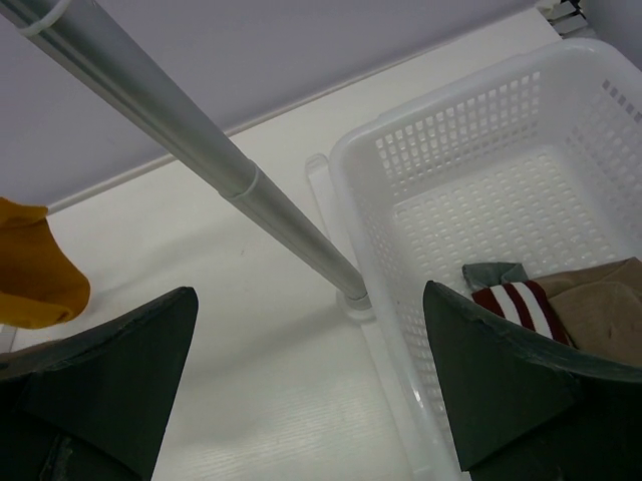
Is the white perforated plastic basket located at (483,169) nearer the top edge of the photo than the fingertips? yes
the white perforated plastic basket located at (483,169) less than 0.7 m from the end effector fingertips yes
